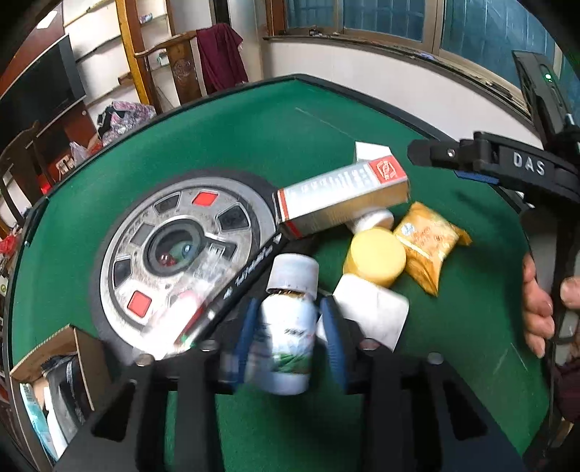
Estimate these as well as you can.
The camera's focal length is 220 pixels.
Prompt: Range to the surface at [308, 139]? Report lengths in meters. Number only.
Response: 0.282

Prompt: Please report the distance between the lens and the surface at [375, 115]. Report lengths in meters. Number only.
Response: 0.338

Prompt: Which object, the surface at [333, 121] or the surface at [122, 123], has more distance to the camera?
Response: surface at [122, 123]

Prompt: I'd like to know how much farther the surface at [97, 230] is than the surface at [361, 168] from where the camera is. Report lengths in meters. Number only.
Response: 0.071

Prompt: What distance is the surface at [319, 201] from the camera at? Report lengths in meters. Number only.
Response: 0.140

